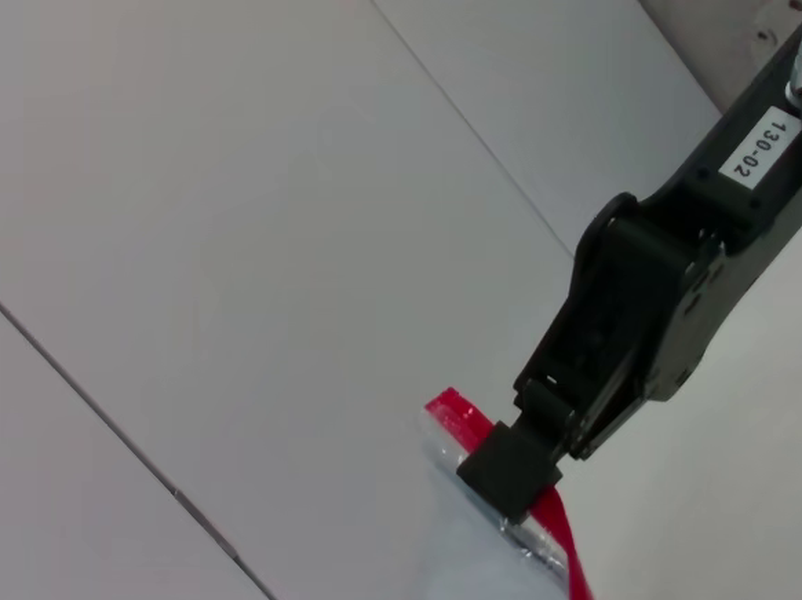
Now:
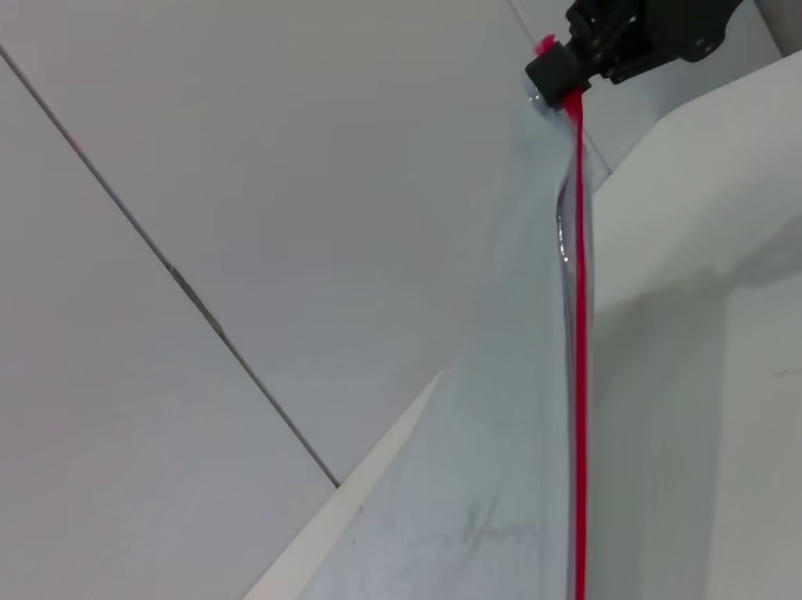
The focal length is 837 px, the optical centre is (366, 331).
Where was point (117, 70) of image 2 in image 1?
[108, 290]
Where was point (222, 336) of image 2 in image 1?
[242, 568]
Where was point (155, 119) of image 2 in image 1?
[151, 335]
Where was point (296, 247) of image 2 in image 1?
[313, 449]
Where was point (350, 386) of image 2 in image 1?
out of view
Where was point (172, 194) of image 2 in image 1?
[176, 414]
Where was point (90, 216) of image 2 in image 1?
[87, 455]
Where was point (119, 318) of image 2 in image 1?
[125, 568]
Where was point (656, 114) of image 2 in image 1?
hidden
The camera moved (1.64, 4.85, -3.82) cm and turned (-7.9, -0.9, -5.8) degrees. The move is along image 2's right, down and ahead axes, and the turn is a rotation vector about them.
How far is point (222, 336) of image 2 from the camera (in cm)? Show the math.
Match in image 1: (242, 568)
Lens distortion: small
With the camera's turn undone = (242, 568) rotated by (7.9, 0.9, 5.8) degrees = (242, 435)
Parallax in y = 435 − 336 = 99 px
Pixels from centre = 435 − 331 = 104 px
Depth = (focal length × move down − pixels from centre × move ahead) ÷ parallax = (837 × 4.85 − 104 × (-3.82)) ÷ 99 = (4059.45 − (-397.28)) ÷ 99 = 4456.73 ÷ 99 = 45.0 cm
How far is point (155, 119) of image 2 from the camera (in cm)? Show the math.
Match in image 1: (151, 335)
Lens distortion: small
With the camera's turn undone = (151, 335) rotated by (7.9, 0.9, 5.8) degrees = (169, 198)
Parallax in y = 198 − 119 = 79 px
Pixels from centre = 198 − 331 = -133 px
Depth = (focal length × move down − pixels from centre × move ahead) ÷ parallax = (837 × 4.85 − (-133) × (-3.82)) ÷ 79 = (4059.45 − 508.06) ÷ 79 = 3551.39 ÷ 79 = 45.0 cm
